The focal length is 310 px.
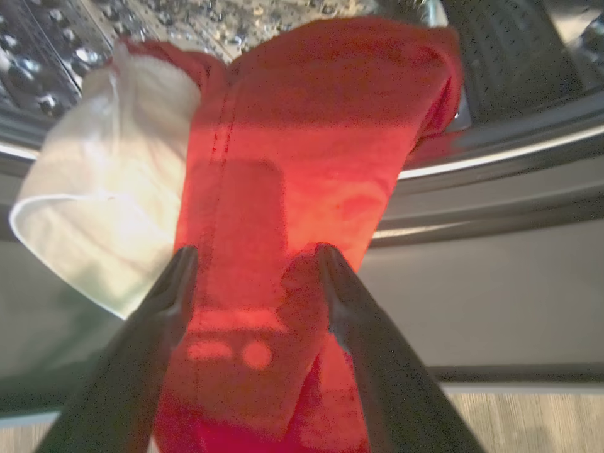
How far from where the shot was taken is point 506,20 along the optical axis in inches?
8.35

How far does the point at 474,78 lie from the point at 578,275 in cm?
16.5

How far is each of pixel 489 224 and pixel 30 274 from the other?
6.68 inches

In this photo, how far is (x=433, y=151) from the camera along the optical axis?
0.153m

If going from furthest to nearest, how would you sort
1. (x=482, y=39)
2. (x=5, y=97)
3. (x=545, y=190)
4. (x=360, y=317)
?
(x=482, y=39) > (x=5, y=97) > (x=545, y=190) > (x=360, y=317)

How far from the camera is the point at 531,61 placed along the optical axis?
200 mm

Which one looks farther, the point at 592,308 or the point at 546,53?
the point at 546,53

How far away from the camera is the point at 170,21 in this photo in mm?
267

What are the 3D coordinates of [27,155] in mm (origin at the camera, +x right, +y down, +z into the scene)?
(-107, -28, 107)

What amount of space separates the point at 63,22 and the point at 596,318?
345mm

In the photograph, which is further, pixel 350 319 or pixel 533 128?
pixel 533 128

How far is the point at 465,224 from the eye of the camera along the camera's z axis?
133 mm

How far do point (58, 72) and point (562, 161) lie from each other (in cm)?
29.4

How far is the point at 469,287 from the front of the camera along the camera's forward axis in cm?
12.2

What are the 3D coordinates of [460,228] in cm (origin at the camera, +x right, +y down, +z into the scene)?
(6.4, 0.1, 13.3)

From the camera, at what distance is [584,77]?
0.638 ft

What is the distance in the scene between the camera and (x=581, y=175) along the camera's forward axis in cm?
11.9

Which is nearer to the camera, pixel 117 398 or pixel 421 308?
pixel 117 398

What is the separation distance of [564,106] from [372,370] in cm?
14.2

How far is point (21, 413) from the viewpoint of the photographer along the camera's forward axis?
0.082 meters

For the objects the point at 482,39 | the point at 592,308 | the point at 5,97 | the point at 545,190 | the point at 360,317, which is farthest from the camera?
the point at 482,39

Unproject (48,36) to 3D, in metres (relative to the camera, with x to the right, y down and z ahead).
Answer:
(-0.184, -0.139, 0.196)

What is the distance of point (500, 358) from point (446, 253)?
40mm
